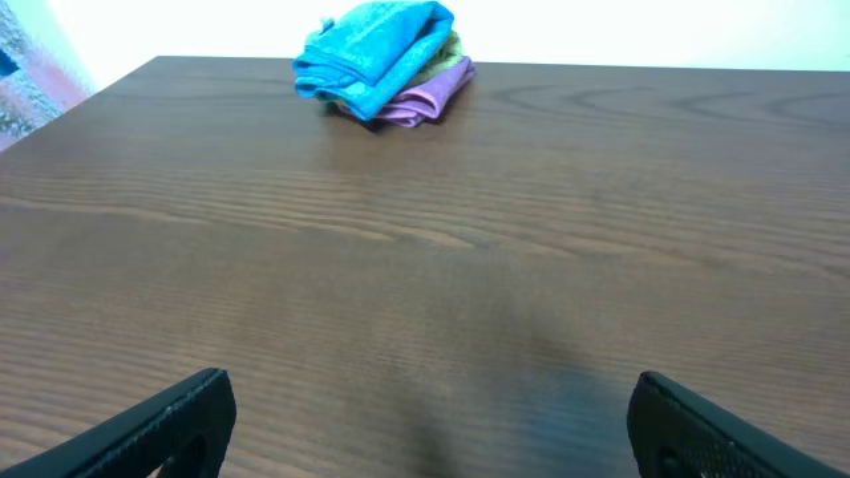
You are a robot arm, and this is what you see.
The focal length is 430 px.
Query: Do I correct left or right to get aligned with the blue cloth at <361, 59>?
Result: I'm going with left.
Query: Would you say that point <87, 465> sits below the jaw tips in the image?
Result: Yes.
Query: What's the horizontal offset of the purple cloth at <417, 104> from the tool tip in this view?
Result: 1.1cm to the left to line up with the purple cloth at <417, 104>.
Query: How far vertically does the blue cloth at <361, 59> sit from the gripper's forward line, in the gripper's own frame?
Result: Looks like 4.7cm up.
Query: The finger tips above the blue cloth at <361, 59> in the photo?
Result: No.
